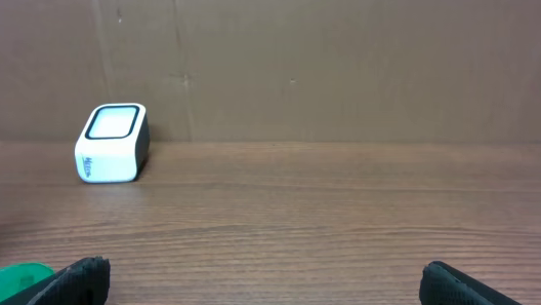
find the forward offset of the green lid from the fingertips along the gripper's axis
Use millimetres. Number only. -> 98
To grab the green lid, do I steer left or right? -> left
